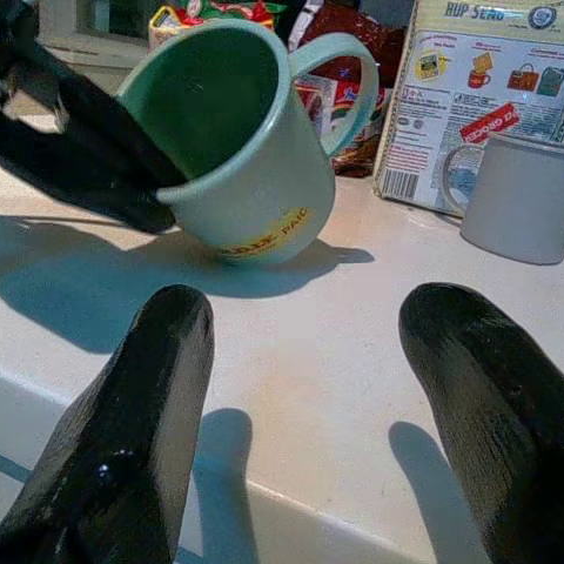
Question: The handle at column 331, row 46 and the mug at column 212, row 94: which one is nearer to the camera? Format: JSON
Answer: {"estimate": "handle"}

